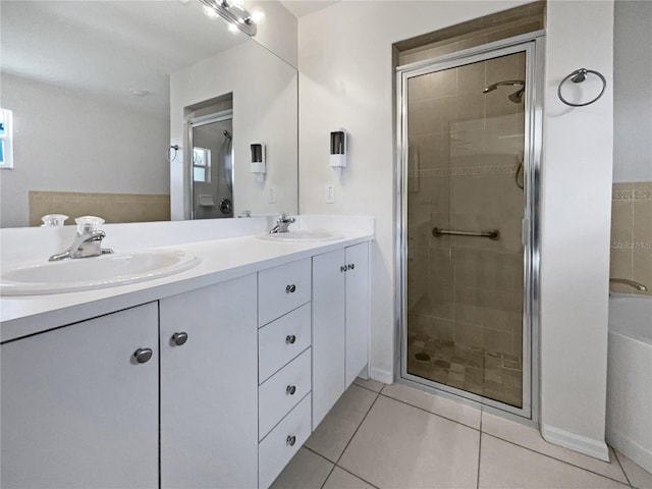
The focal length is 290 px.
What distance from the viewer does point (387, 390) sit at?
1.71 m

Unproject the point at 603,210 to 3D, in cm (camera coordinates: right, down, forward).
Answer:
(114, -14, 120)

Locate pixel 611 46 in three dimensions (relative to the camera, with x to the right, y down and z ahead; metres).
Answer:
(1.13, -0.79, 1.16)

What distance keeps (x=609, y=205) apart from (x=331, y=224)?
4.37 feet

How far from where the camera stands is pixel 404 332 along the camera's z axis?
181 centimetres

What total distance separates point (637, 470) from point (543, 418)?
0.32 metres

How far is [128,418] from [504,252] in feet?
5.67

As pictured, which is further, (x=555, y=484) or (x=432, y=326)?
(x=432, y=326)

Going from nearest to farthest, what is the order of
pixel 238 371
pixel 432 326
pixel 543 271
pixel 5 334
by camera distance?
pixel 5 334
pixel 238 371
pixel 543 271
pixel 432 326

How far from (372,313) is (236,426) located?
1114 millimetres

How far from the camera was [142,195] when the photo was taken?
1.18m

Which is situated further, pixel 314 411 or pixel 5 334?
pixel 314 411

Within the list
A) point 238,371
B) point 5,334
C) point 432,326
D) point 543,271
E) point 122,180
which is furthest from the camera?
point 432,326

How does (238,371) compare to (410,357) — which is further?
(410,357)

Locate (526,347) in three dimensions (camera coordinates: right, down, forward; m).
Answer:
(1.03, 0.53, 1.50)

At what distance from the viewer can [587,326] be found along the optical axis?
126 centimetres

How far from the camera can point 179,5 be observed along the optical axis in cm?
130

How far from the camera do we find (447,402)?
162 centimetres

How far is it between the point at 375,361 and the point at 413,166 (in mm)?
1211

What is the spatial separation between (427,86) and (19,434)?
2028 mm

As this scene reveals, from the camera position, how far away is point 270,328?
97 centimetres

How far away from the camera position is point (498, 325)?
163cm

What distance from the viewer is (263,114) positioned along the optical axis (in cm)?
182
